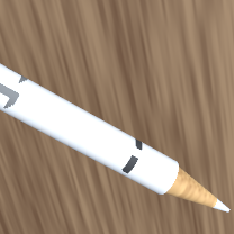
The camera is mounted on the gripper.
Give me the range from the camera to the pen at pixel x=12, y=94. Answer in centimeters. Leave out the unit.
8.7
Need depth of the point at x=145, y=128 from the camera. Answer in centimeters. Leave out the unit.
9.7
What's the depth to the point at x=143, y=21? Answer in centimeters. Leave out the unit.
8.6
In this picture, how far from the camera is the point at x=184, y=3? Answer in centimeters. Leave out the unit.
8.4
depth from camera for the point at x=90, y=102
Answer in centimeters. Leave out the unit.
9.5
